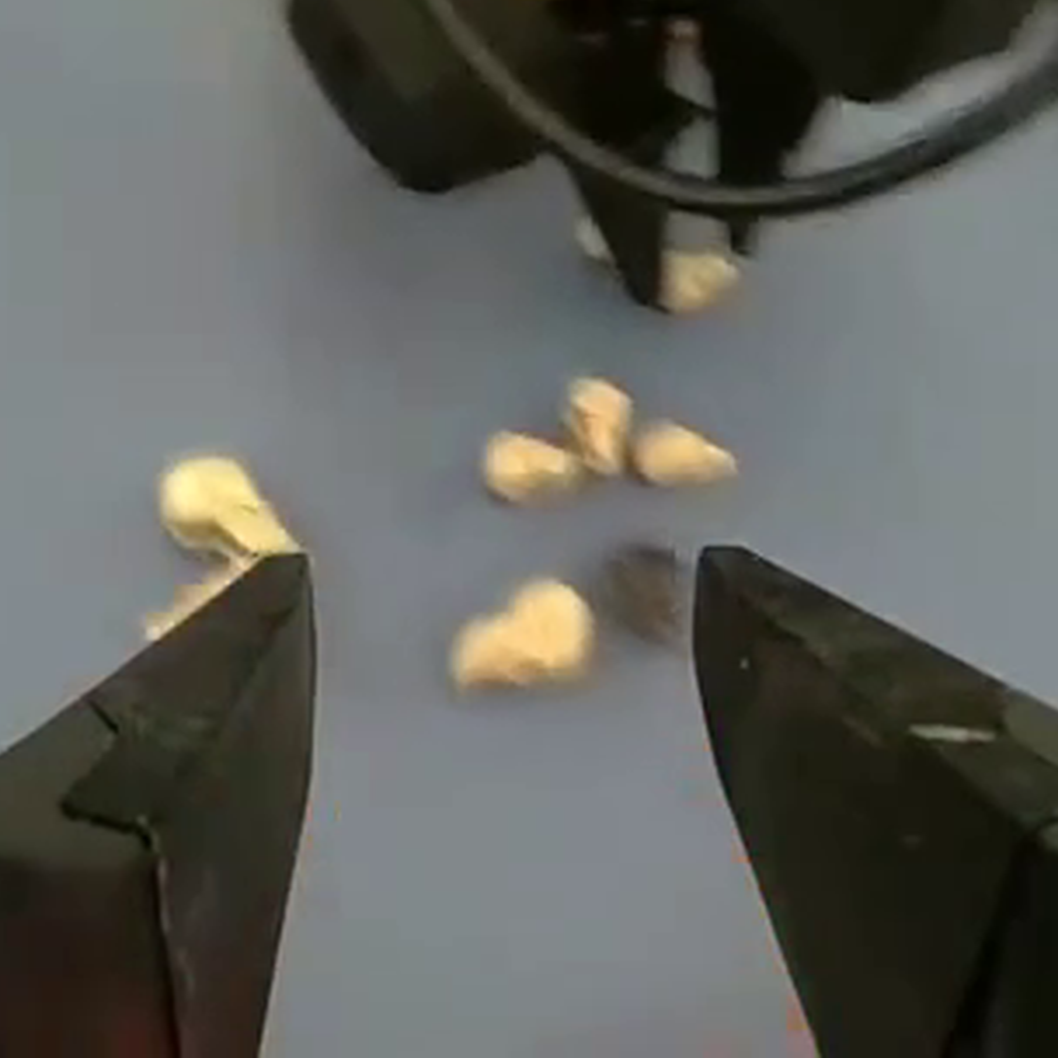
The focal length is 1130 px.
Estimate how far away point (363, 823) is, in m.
0.252
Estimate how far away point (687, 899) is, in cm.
25.2
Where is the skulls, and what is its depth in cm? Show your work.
Pixel: (589, 450)
Edge pixels: (598, 377), (598, 475)
Span in pixels = 475 - 377 = 98 px
Physical span ≈ 2.6 cm
Distance from the camera = focal length × physical span / span in pixels = 1130 × 2.6 / 98 = 30.0 cm
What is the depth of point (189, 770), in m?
0.064
